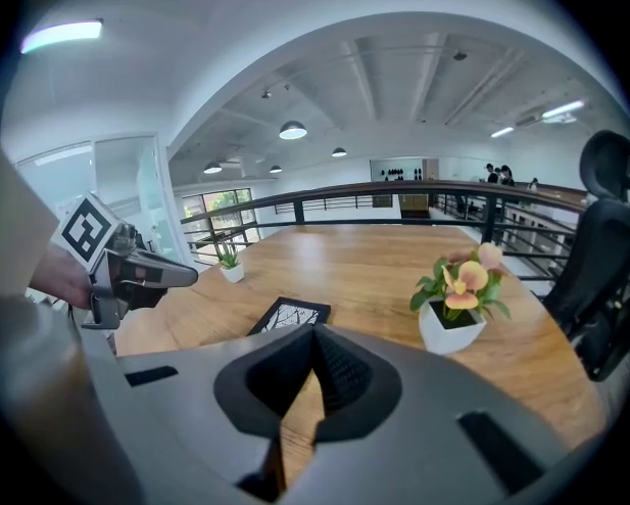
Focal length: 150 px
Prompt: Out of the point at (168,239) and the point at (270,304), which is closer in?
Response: the point at (270,304)

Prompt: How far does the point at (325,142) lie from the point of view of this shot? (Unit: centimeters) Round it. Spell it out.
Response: four hundred ninety centimetres

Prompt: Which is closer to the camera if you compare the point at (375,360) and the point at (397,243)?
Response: the point at (375,360)

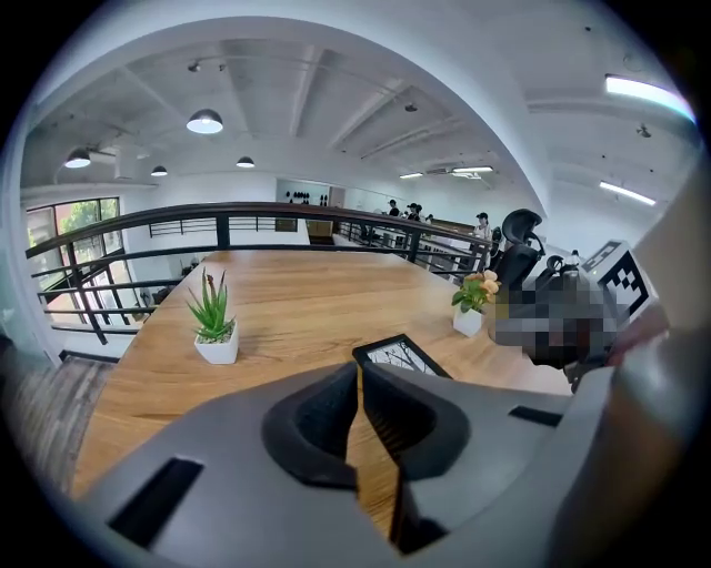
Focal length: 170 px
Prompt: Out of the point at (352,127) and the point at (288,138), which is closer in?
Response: the point at (352,127)

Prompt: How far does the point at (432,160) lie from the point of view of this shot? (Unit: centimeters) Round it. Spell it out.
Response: four hundred twenty-two centimetres

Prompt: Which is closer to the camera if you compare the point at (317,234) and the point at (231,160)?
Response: the point at (231,160)

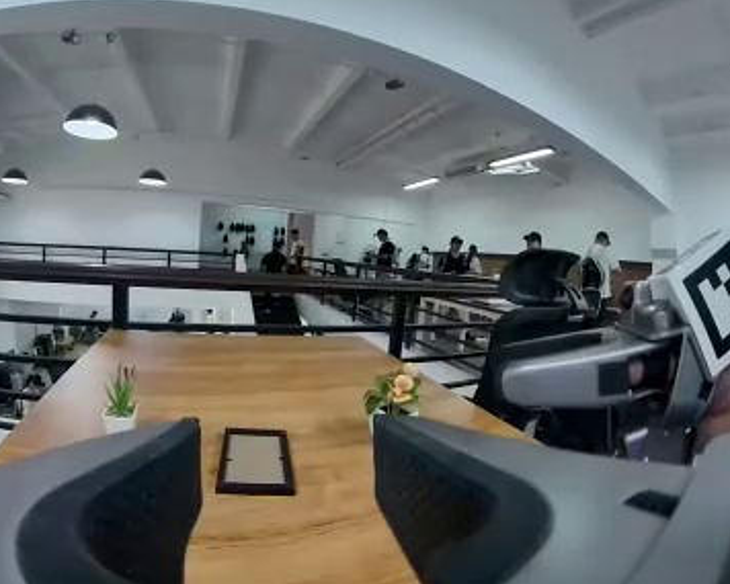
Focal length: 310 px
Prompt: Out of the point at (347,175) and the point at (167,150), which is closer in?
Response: the point at (167,150)

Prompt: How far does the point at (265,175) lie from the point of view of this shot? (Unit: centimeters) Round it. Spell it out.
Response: five hundred forty-two centimetres

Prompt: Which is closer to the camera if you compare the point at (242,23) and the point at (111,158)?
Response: the point at (242,23)

